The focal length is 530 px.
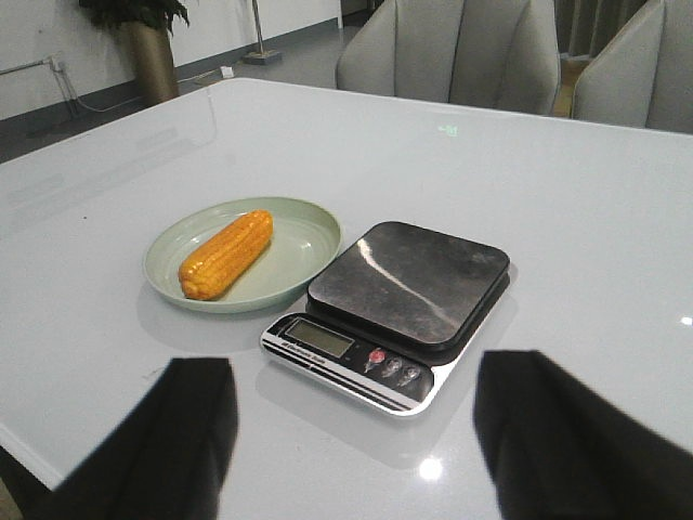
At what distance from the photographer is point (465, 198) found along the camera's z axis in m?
0.641

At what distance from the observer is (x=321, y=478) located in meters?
0.342

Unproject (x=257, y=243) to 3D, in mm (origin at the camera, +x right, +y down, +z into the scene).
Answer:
(-86, -4, 532)

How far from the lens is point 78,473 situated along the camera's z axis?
7.6 cm

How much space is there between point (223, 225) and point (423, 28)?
81.6 cm

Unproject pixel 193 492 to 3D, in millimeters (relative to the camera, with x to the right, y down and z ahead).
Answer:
(-21, 35, 76)

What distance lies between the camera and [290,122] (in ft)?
3.012

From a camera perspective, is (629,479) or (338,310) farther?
(338,310)

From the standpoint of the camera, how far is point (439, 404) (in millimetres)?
382

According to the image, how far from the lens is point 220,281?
483mm

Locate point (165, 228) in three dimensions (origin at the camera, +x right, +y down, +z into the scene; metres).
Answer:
(-0.212, -0.023, 0.635)

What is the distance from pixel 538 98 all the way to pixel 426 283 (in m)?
0.731

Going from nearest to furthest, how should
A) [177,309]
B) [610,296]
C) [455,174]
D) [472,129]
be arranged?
[610,296], [177,309], [455,174], [472,129]

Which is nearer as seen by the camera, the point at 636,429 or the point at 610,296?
the point at 636,429

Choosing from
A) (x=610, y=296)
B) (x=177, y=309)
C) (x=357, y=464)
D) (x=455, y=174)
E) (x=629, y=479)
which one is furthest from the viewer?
(x=455, y=174)

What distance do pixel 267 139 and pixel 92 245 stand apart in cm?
34.4

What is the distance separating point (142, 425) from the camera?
87 mm

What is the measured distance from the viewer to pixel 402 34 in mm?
1208

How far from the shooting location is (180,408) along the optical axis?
0.298ft

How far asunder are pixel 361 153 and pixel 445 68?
1.788ft

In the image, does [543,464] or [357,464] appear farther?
[357,464]

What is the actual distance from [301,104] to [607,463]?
3.212 ft

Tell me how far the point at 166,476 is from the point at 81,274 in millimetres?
549
